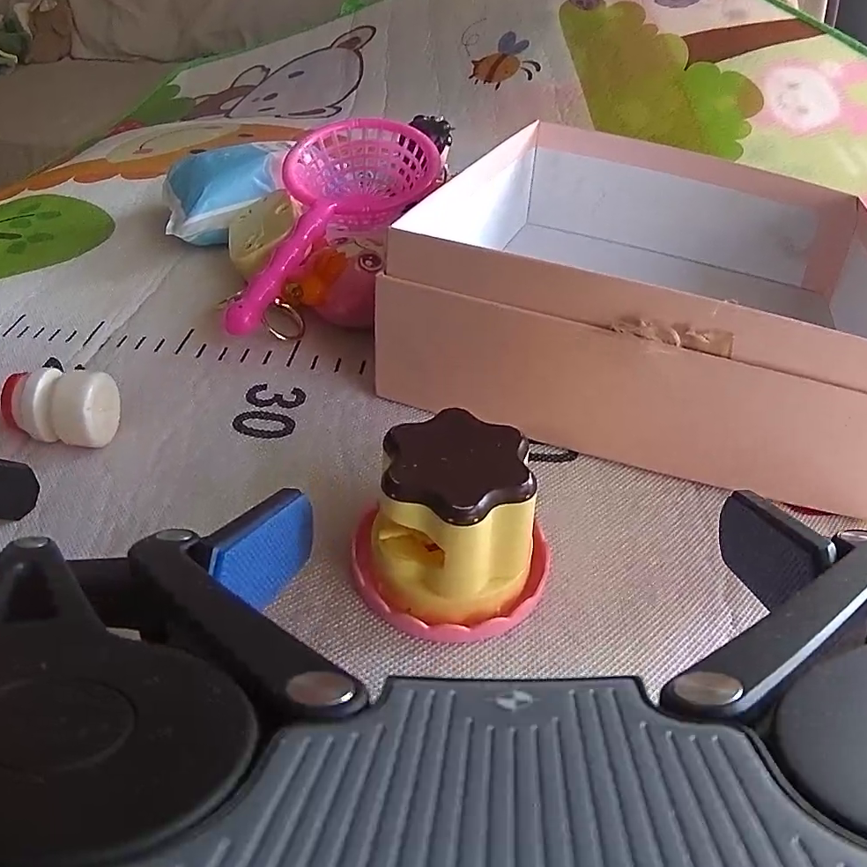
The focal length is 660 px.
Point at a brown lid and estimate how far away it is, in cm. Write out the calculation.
Position in the image: (453, 462)
Edge pixels: (384, 440), (535, 495)
Size in the image = √((535 - 384)² + (495 - 440)²) = 161 px
Physical size ≈ 3.7 cm
Distance = focal length × physical size / size in the image = 660 × 3.7 / 161 = 15.2 cm
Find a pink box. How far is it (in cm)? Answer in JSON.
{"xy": [654, 307], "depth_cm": 19.6}
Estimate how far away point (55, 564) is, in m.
0.07
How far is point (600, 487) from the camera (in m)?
0.22
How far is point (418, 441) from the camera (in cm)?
15.0
